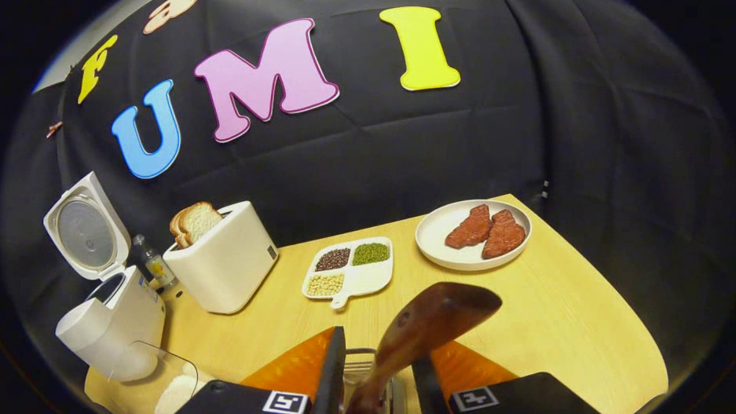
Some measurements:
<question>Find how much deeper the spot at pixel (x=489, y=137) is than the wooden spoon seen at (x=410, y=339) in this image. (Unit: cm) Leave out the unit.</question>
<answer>49.9</answer>
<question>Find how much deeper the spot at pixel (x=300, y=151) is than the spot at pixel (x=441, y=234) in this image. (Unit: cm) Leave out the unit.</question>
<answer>17.3</answer>
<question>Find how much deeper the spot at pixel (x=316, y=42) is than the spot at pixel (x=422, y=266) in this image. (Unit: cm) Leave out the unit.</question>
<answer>10.4</answer>
